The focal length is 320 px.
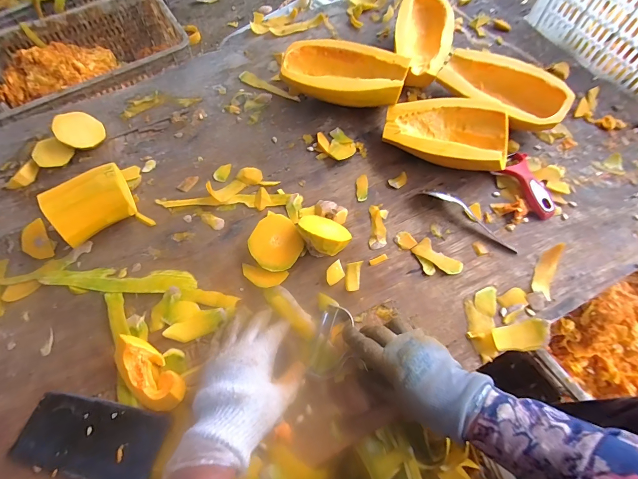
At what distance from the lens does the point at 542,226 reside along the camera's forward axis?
50.1 cm

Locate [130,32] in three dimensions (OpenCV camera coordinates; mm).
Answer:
(-613, -674, 1049)

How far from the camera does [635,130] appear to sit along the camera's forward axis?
573 mm

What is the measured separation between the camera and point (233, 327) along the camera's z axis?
401mm

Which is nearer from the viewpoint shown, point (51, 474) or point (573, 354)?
point (51, 474)

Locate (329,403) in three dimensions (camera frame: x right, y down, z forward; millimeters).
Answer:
(13, 200, 393)

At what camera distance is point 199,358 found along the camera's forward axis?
0.417 m

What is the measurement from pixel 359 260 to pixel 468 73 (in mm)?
423

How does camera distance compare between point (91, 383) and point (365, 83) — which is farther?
point (365, 83)

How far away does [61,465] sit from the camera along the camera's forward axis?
0.359 metres

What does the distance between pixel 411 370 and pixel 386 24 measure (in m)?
0.715

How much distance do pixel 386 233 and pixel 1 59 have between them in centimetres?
120.2

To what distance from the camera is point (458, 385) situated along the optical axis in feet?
1.088

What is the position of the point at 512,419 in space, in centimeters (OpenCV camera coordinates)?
(17.9, 16.7, 29.8)

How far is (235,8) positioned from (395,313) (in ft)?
5.011

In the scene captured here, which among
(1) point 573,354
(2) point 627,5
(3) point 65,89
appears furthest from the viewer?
(3) point 65,89

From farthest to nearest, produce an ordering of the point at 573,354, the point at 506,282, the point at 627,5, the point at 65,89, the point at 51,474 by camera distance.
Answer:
the point at 65,89 → the point at 627,5 → the point at 573,354 → the point at 506,282 → the point at 51,474

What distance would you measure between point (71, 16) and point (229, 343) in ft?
3.738

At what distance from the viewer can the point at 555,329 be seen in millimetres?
548

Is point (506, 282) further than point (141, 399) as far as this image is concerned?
Yes

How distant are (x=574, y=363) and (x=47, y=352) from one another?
78.5 centimetres

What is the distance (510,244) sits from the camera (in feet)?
1.598

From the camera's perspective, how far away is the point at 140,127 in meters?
0.595
